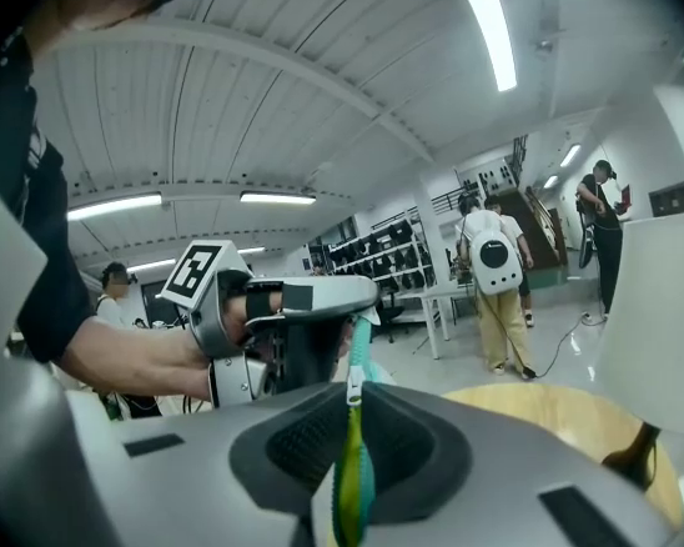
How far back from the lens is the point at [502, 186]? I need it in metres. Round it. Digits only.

6.8

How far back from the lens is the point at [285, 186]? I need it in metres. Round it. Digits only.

3.1

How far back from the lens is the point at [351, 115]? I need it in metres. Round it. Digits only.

1.9

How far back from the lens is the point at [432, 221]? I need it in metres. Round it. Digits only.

3.0

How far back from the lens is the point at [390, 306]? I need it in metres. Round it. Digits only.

3.4

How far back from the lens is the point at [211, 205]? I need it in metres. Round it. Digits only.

2.8

